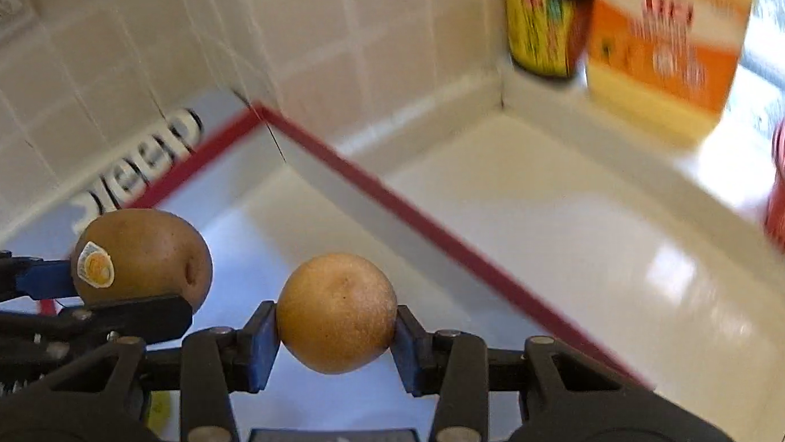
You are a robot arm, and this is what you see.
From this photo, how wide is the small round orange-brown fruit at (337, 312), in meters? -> approximately 0.037 m
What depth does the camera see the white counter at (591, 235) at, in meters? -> approximately 0.304 m
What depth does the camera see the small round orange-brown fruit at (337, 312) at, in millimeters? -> approximately 119 mm
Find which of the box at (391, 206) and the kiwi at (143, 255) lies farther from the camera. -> the box
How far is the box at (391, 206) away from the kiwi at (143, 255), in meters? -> approximately 0.131 m
